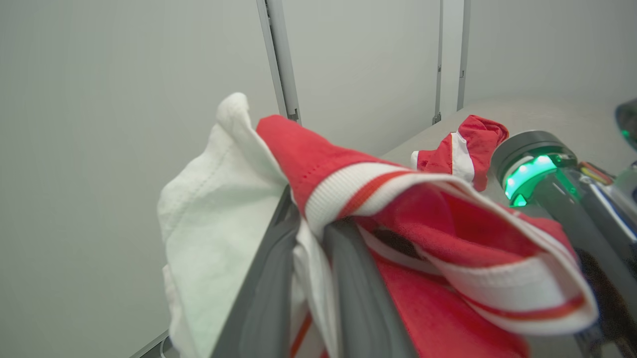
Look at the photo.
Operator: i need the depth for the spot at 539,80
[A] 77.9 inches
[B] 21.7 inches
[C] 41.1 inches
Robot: C
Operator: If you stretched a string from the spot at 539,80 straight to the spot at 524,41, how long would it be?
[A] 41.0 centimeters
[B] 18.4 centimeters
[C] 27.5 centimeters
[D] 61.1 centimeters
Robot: B
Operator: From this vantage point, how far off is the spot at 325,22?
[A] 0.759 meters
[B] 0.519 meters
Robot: A
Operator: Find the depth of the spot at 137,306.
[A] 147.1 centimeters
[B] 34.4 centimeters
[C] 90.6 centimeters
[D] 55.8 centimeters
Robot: D
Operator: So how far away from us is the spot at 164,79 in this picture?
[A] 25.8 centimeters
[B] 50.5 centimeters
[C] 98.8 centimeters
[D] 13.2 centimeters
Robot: B
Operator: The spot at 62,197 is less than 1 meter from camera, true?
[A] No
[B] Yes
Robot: B
